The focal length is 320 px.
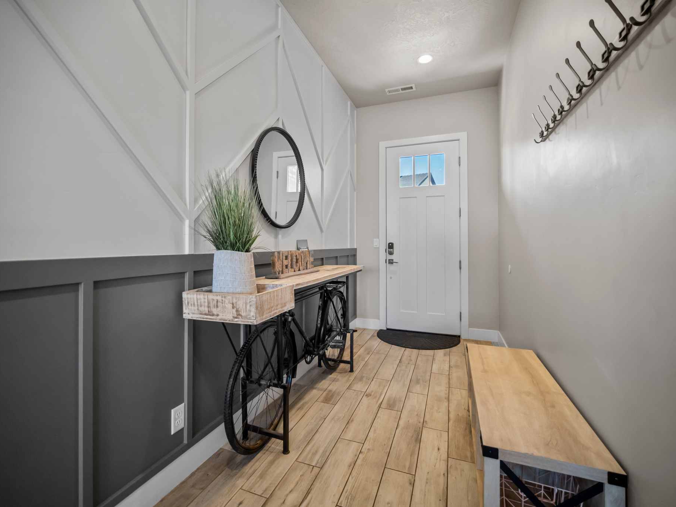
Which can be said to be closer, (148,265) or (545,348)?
(148,265)

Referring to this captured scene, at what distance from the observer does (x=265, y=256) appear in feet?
6.64

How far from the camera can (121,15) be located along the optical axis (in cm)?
113

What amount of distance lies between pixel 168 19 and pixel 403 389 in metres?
2.50

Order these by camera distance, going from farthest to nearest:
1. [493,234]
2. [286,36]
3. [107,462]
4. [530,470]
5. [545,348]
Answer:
[493,234] → [286,36] → [545,348] → [530,470] → [107,462]

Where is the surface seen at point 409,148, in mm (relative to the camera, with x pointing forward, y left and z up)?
(3909, -845, 1256)

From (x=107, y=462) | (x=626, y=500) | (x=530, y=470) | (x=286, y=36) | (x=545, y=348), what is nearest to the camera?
(x=626, y=500)

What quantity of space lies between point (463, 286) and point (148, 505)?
3.35 metres

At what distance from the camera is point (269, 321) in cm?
175

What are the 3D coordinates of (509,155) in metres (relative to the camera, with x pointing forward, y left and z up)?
(2.84, -1.47, 0.85)

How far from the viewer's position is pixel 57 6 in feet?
3.05

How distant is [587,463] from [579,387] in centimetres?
38

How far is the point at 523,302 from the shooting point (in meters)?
2.26

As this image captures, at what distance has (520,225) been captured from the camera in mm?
2391

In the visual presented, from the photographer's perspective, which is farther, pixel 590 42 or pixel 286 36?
pixel 286 36

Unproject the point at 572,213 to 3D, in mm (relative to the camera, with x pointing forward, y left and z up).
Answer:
(1328, -933, 161)

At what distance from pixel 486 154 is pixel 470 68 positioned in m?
0.90

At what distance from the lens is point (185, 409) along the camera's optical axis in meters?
1.41

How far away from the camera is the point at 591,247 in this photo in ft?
3.77

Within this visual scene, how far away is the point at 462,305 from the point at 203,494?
10.3 feet

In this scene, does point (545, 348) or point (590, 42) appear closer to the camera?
point (590, 42)

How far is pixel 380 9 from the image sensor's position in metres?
2.40

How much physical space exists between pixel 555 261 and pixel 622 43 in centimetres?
90
